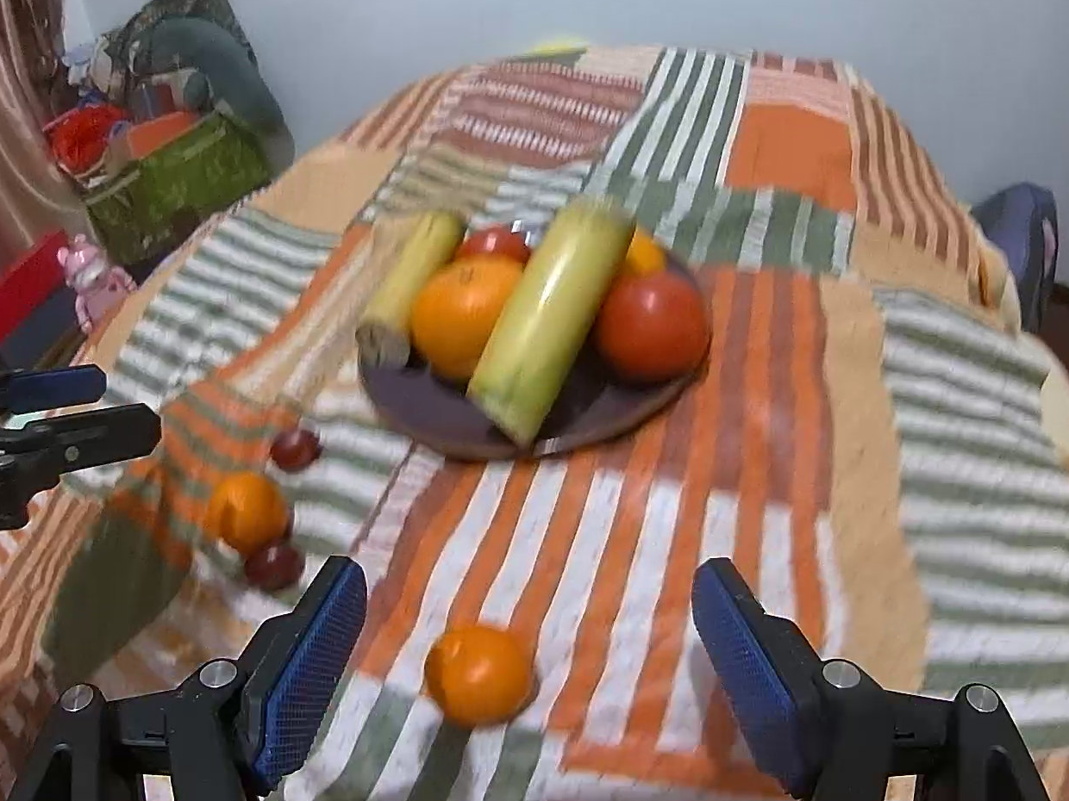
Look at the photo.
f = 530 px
[request] To put the striped patchwork cloth at <893, 463> dead centre, is aiming the camera a bit more to the right the correct fix?
[reply] Yes.
[request] Were the striped patchwork cloth at <893, 463> exchanged with an item placed at the very middle of the picture, in which direction, left or right, would the striped patchwork cloth at <893, 463> be carried?
[reply] Left.
